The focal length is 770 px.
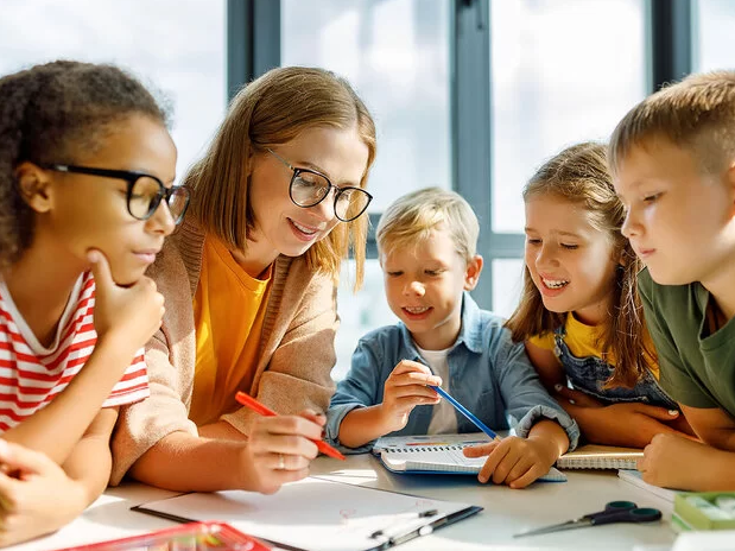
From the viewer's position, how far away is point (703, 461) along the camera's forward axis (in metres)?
0.95

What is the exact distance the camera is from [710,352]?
998mm

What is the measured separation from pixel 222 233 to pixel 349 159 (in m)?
0.23

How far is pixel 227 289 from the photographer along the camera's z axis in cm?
130

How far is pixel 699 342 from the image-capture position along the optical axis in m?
1.01

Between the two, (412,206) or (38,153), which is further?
(412,206)

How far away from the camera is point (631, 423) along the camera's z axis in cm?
127

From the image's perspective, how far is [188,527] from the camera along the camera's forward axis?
2.41 ft

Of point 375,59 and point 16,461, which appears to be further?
point 375,59

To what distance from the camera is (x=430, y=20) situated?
8.35ft

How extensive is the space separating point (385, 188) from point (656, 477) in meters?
1.71

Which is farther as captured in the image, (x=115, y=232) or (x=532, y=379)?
(x=532, y=379)

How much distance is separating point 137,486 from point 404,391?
0.39 metres

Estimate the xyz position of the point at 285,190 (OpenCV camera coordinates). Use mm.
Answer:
(-127, -132, 1205)

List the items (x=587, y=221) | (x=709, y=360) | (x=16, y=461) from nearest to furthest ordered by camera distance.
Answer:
1. (x=16, y=461)
2. (x=709, y=360)
3. (x=587, y=221)

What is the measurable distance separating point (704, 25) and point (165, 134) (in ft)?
7.27

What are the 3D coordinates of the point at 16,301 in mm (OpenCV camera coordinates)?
(-394, 29, 877)

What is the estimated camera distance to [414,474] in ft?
3.56

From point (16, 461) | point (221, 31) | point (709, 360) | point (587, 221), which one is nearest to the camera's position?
point (16, 461)

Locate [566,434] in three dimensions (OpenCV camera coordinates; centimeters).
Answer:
(32, 25, 121)

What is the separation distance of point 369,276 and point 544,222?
1191mm

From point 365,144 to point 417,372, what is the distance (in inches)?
15.6

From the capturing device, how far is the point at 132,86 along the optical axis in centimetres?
90
